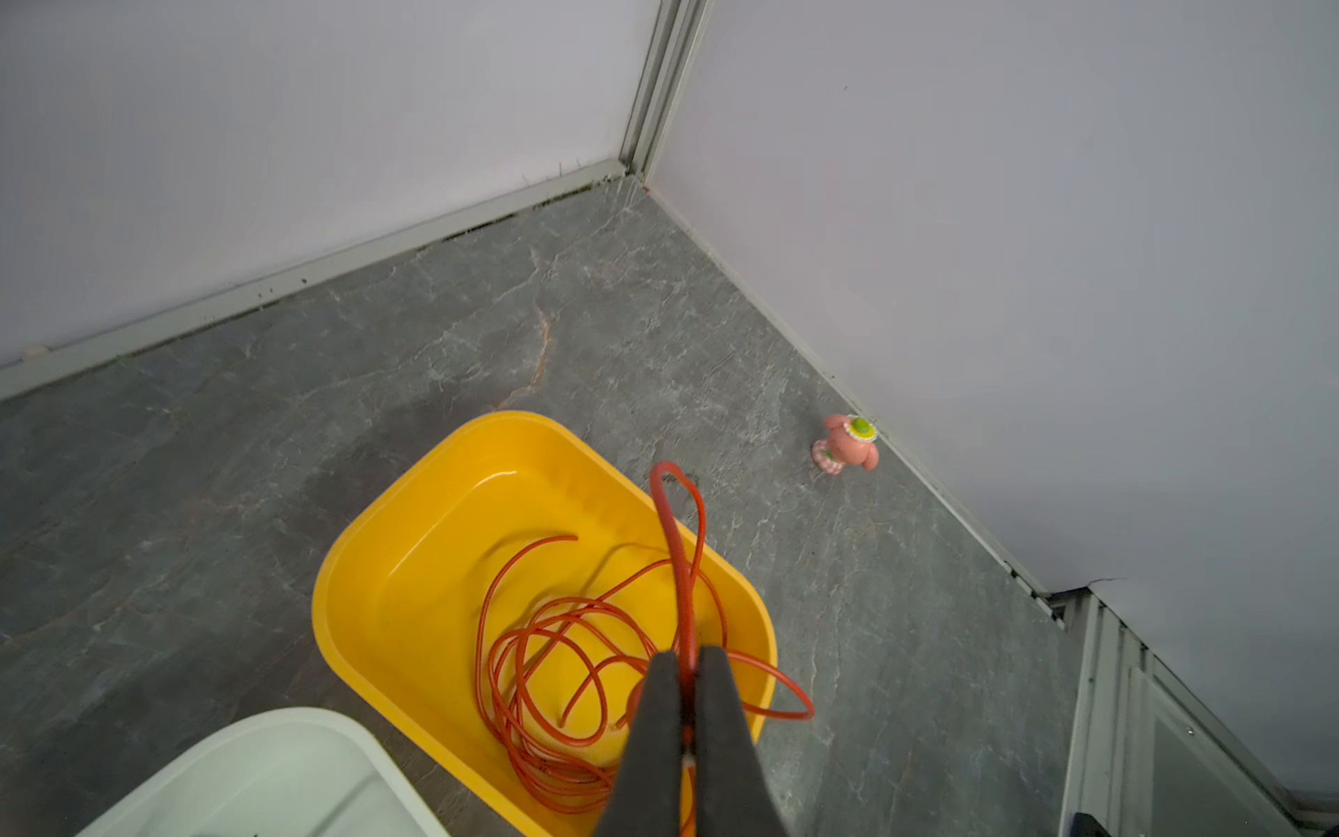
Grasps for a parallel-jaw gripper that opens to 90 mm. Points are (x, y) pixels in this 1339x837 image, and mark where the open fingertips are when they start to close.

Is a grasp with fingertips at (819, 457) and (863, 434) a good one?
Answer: Yes

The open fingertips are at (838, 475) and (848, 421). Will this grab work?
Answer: Yes

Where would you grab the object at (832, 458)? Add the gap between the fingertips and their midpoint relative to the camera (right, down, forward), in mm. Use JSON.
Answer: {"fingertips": [[811, 418], [878, 476]], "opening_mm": 82, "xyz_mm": [159, 31, 450]}

